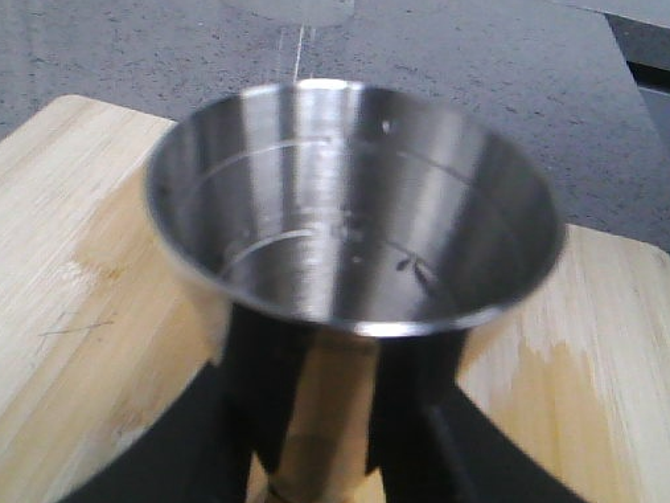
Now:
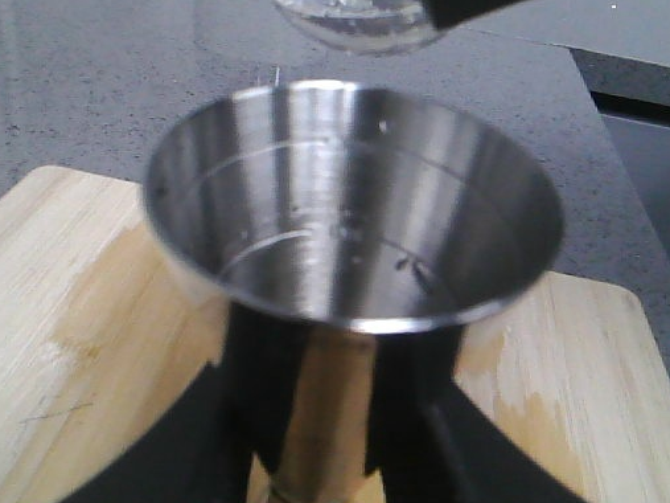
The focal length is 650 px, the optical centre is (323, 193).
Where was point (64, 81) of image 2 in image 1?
[89, 18]
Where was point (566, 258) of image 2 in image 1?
[595, 218]
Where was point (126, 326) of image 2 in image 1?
[147, 252]
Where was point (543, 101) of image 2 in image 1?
[577, 64]
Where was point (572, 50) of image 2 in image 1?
[608, 17]
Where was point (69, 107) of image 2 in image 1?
[93, 44]
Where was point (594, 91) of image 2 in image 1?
[629, 61]
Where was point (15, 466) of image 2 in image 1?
[33, 376]
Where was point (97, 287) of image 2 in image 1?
[119, 213]
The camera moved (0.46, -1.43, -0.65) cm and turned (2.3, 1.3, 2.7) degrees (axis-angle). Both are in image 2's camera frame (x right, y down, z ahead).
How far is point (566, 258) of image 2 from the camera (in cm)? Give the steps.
In image 1: (595, 218)
Lens distortion: small
Corrected for the turn = (595, 218) rotated by (-2.3, -1.3, -2.7) degrees = (580, 231)
Disparity in y = 231 - 258 = -27 px
Pixels from centre = 231 - 193 = 38 px
Depth = (focal length * move down - pixels from centre * move ahead) / disparity = (650 * (-1.43) - 38 * (-0.65)) / (-27) = (-929.5 - (-24.7)) / (-27) = -904.8 / (-27) = 33.5 cm
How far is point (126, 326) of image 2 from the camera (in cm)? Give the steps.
In image 1: (147, 252)
Lens distortion: small
Corrected for the turn = (147, 252) rotated by (-2.3, -1.3, -2.7) degrees = (134, 288)
Disparity in y = 288 - 326 = -38 px
Pixels from centre = 288 - 193 = 95 px
Depth = (focal length * move down - pixels from centre * move ahead) / disparity = (650 * (-1.43) - 95 * (-0.65)) / (-38) = (-929.5 - (-61.75)) / (-38) = -867.75 / (-38) = 22.8 cm
